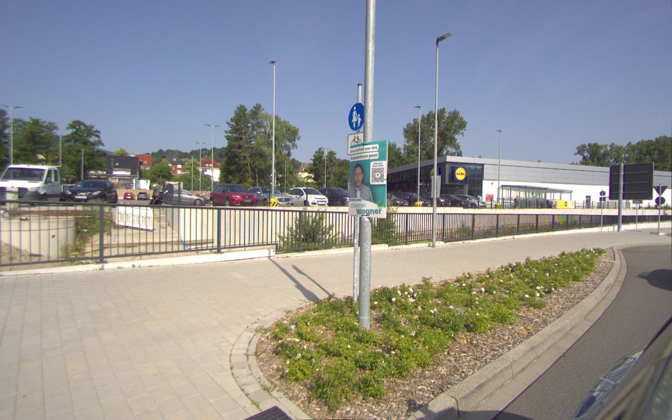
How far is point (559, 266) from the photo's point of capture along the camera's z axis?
29.8ft

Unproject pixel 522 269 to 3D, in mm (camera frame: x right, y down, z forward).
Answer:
(4555, 1455, 8274)

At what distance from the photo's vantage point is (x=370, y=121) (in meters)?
4.00

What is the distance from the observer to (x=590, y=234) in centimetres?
2244

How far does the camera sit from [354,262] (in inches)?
366

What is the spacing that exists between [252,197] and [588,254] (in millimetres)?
15748

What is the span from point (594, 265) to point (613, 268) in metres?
0.41

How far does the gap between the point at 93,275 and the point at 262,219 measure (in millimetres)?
12364

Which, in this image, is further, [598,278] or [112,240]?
[112,240]

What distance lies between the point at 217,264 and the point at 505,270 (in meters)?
6.94

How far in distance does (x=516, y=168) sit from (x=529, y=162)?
262cm

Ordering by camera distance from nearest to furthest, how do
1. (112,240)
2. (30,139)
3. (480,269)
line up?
(480,269) → (112,240) → (30,139)

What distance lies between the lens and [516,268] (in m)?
8.72

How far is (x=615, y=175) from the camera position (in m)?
30.0

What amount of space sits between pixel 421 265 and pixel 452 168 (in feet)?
140

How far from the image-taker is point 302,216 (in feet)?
33.7

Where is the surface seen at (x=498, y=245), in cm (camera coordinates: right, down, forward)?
(710, 163, 1475)

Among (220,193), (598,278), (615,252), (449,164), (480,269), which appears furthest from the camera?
(449,164)

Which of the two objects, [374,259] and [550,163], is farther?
[550,163]

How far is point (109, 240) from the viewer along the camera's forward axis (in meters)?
14.5

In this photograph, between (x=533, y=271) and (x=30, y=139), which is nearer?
(x=533, y=271)

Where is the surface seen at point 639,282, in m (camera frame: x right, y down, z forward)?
(6.88, 1.65, 7.77)

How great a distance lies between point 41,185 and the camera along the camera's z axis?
18.4 m
